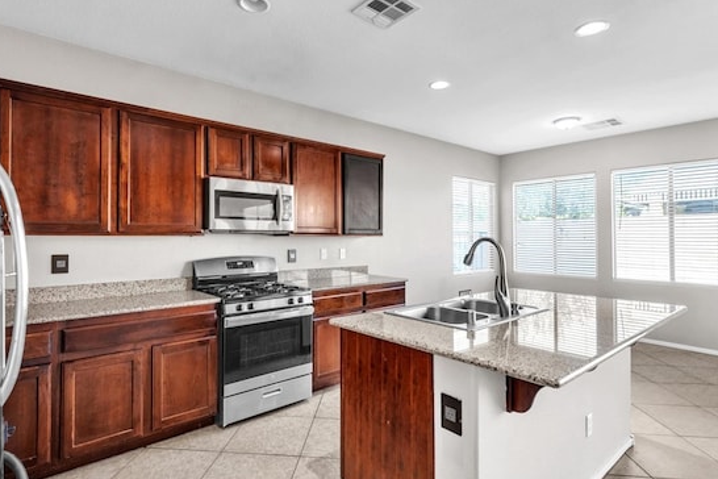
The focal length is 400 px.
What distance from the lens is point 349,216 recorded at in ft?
13.4

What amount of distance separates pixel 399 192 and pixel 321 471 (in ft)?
11.1

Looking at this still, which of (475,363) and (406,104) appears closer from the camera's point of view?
(475,363)

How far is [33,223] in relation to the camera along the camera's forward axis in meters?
2.31

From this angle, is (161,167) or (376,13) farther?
(161,167)

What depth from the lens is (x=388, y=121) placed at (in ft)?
15.4

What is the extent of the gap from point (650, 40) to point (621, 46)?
16 centimetres

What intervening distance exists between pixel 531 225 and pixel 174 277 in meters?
5.32

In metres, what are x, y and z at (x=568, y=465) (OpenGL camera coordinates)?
(1.03, -1.11, -2.08)

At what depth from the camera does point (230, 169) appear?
3196mm

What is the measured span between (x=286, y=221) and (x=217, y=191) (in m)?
0.68

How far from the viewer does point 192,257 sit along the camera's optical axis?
3261 millimetres

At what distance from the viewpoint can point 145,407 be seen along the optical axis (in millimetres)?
2507

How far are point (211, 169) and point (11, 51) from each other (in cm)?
140

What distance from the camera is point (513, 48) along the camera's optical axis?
9.30 ft

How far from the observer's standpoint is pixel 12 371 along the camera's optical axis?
110cm

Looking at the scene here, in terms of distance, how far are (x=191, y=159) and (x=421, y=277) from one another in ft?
11.0

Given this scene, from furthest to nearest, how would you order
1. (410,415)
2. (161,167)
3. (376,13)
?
1. (161,167)
2. (376,13)
3. (410,415)

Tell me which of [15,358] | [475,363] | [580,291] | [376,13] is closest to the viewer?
[15,358]

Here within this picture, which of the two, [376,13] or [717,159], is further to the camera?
[717,159]

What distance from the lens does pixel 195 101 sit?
3255mm

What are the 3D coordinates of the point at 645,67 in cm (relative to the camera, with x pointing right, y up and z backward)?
(226, 136, -322)

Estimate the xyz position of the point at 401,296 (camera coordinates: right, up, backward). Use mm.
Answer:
(434, -586, -4198)
